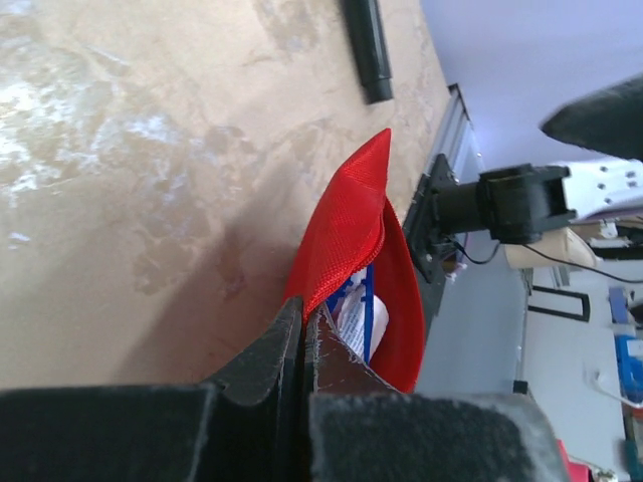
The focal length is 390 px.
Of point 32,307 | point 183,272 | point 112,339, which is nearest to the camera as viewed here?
point 32,307

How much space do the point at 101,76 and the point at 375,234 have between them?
0.157 m

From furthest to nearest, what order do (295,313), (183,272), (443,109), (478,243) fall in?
(478,243) → (443,109) → (183,272) → (295,313)

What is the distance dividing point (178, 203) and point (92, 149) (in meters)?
0.050

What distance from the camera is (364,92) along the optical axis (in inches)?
16.28

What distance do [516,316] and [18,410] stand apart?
3.212ft

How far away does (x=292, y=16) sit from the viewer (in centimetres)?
32.5

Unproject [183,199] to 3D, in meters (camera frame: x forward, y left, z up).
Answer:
(0.222, 0.082, 0.026)

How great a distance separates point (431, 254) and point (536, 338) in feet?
8.015

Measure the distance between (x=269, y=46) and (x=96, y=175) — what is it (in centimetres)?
17.5

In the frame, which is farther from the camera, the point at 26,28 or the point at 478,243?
the point at 478,243

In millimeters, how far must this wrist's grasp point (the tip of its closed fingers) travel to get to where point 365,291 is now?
55

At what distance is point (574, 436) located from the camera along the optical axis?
210.2cm

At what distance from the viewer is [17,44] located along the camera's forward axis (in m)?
0.164

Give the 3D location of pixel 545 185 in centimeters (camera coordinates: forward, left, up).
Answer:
(41.5, -23.2, 6.3)

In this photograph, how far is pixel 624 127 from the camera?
0.493ft

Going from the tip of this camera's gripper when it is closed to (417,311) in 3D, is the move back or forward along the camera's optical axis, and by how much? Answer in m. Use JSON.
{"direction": "forward", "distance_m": 0.050}

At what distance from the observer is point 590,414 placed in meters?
2.145

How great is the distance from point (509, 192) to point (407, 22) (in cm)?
29.1

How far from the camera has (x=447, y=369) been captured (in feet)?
1.677

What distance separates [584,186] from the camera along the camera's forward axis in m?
0.411

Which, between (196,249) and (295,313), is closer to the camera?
(295,313)

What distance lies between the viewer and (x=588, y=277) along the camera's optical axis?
267.4cm

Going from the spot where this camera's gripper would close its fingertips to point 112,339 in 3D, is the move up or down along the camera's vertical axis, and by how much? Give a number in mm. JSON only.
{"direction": "down", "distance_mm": 21}

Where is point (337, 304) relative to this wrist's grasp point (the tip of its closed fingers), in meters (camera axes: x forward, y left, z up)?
(0.037, -0.012, -0.004)

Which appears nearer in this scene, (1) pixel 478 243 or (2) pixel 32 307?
(2) pixel 32 307

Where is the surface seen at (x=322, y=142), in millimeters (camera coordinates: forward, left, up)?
(340, 5, 89)
